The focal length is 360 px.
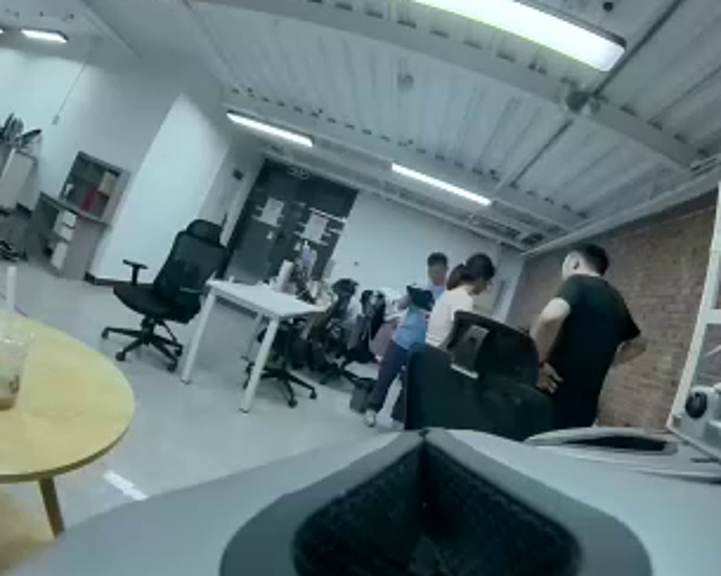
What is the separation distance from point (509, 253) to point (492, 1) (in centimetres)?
396.1

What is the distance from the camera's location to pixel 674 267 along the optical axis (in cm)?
182.9

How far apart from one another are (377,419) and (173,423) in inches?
70.77

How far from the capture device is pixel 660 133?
178.6 centimetres

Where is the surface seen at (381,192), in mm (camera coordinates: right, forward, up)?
(275, 4803, 1324)

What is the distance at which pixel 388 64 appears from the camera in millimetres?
2643

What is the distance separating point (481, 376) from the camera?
0.901 m

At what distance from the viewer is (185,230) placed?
9.479ft

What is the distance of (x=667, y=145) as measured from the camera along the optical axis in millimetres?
1776

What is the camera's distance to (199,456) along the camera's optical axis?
166.8cm

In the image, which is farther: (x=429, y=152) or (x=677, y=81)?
(x=429, y=152)

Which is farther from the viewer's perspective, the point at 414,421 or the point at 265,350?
the point at 265,350

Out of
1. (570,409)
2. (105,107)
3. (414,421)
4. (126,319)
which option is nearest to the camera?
(414,421)

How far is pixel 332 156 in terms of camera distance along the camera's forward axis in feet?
15.108

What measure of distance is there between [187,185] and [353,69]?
273.9 cm

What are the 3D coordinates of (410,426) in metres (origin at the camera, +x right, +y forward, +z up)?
(0.156, 1.144, -0.463)

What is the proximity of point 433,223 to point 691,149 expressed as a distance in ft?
11.170

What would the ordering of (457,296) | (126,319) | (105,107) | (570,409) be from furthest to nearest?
(105,107)
(126,319)
(457,296)
(570,409)

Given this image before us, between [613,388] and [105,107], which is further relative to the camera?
[105,107]

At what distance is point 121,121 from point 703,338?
5222 millimetres

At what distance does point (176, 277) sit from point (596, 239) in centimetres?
388.1

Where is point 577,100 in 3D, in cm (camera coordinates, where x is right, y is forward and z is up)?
(113.8, 152.9, 101.2)

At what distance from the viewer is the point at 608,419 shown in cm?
205.2
